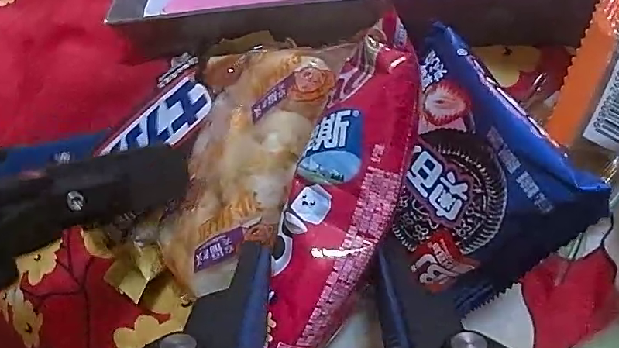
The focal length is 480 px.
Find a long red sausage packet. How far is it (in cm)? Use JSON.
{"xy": [354, 161], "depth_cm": 11.4}
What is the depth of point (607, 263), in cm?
11.8
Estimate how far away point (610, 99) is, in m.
0.106
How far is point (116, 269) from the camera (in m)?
0.161
